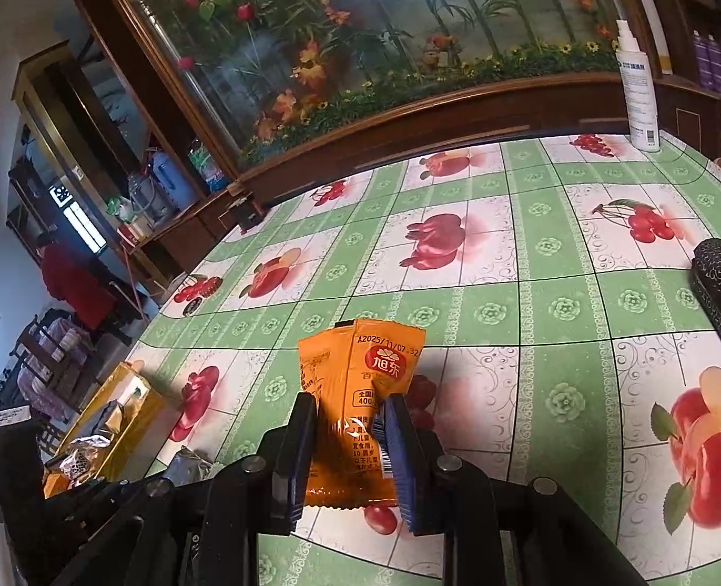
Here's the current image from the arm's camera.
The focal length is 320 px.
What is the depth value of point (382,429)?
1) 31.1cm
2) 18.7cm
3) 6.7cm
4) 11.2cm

4) 11.2cm

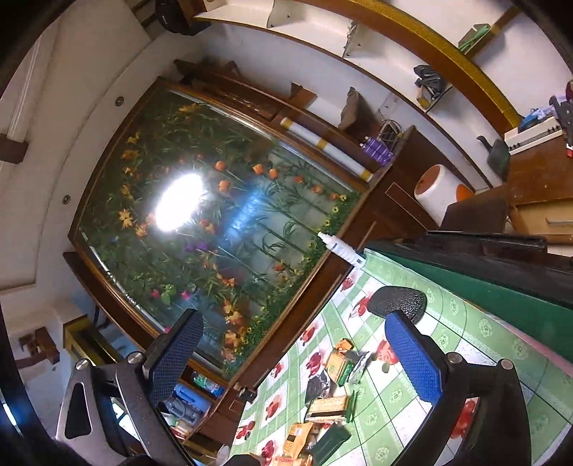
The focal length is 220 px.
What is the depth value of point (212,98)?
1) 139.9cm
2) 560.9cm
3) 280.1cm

1) 139.9cm

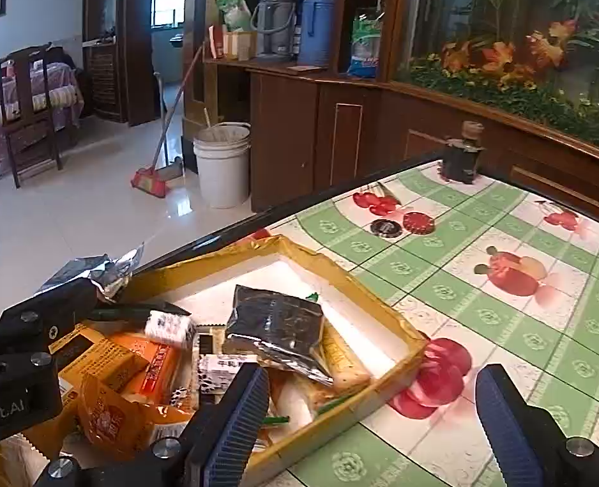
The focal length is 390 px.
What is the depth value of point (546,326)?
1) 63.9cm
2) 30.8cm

2) 30.8cm

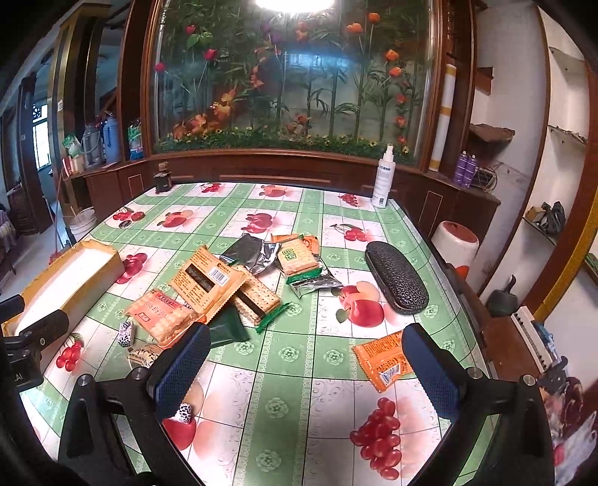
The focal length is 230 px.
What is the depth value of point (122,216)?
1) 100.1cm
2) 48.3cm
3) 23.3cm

2) 48.3cm

